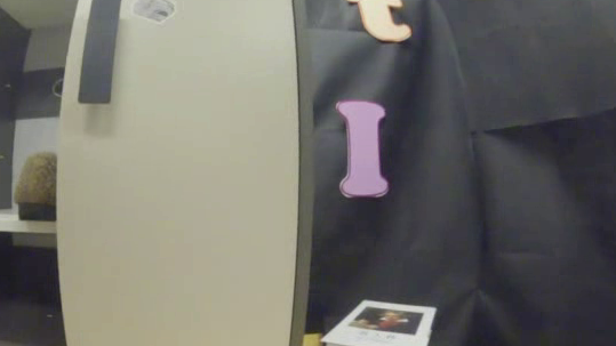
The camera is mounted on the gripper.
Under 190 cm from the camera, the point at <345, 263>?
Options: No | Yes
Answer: Yes
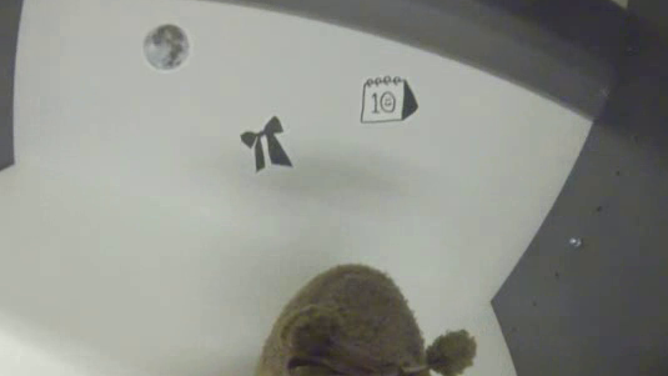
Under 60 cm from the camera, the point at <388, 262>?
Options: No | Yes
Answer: Yes
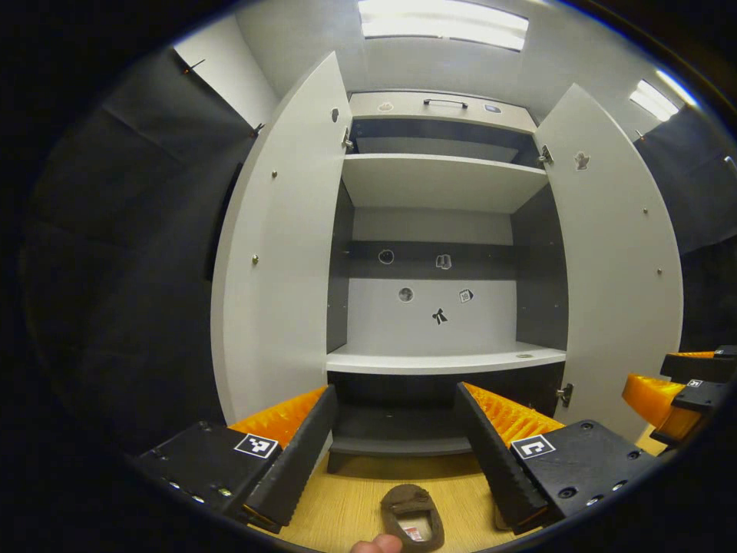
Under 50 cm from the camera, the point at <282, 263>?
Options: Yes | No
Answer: Yes
